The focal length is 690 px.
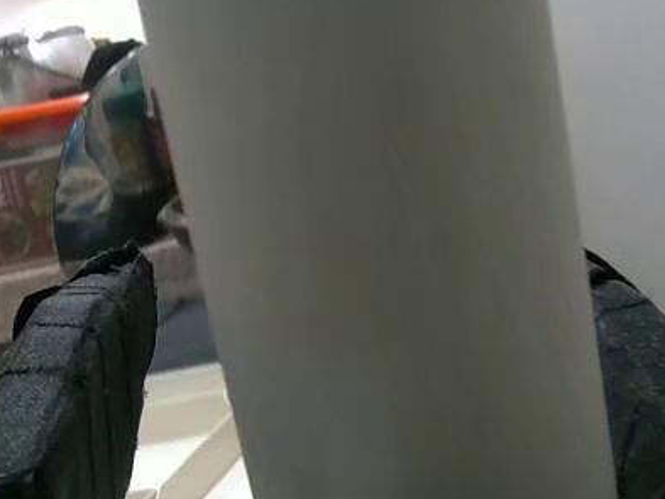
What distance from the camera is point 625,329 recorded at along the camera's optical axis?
78 mm

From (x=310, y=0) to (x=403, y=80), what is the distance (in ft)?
0.035

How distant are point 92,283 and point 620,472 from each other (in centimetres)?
6.5

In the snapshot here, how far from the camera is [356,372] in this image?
6.2 centimetres

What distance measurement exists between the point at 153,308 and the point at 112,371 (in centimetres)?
2.6

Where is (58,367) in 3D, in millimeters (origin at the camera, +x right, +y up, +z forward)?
(-29, -13, 70)

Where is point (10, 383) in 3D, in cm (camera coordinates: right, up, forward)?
(-3.3, -1.4, 6.8)

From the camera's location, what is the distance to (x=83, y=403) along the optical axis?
70mm

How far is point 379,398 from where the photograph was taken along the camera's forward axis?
0.062 metres

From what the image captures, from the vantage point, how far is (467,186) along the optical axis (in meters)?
0.061

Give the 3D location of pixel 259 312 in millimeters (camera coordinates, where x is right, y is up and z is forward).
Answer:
(-7, -6, 62)

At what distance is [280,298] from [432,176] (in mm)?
17

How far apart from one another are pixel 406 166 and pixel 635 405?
32mm

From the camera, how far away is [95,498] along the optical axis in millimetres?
73

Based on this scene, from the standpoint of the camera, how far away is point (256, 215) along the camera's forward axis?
0.061 meters

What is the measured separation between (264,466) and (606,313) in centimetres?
4.2

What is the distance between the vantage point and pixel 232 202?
62 millimetres

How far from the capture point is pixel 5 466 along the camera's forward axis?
0.059 metres
